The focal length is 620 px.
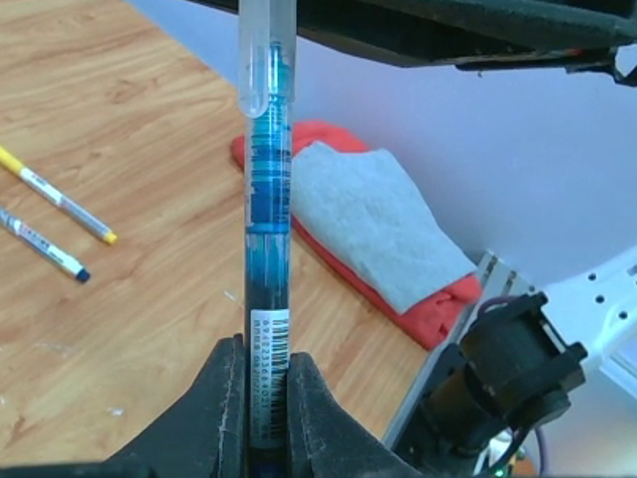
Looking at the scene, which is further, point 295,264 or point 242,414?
point 295,264

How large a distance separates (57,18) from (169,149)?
22.9cm

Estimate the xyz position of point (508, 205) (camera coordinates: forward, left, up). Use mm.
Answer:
(773, -230, 39)

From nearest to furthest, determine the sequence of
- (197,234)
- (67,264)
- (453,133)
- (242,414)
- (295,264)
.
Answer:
1. (242,414)
2. (67,264)
3. (197,234)
4. (295,264)
5. (453,133)

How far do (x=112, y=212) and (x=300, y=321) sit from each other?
195 mm

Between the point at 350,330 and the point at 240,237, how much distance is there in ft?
0.457

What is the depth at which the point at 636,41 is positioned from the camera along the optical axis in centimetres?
12.8

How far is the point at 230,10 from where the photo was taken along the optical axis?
13.7 cm

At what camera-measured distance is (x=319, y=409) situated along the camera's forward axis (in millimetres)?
101

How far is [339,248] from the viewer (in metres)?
0.619

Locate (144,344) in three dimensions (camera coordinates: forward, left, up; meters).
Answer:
(0.459, 0.134, -0.081)

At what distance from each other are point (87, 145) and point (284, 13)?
1.672ft

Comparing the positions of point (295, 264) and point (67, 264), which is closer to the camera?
point (67, 264)

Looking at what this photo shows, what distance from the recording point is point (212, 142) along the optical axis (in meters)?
0.688

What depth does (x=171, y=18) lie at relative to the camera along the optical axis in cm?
86.3

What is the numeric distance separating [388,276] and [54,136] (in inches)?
13.71

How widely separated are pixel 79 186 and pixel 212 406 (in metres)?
0.488

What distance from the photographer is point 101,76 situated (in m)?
0.673

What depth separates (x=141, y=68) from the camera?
72.1 centimetres

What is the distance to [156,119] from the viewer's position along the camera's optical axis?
2.194 ft

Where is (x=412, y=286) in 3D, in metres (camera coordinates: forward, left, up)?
(0.622, -0.093, -0.048)

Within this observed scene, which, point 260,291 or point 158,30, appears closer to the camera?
point 260,291

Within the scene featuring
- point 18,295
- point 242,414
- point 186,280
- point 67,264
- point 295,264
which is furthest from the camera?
point 295,264
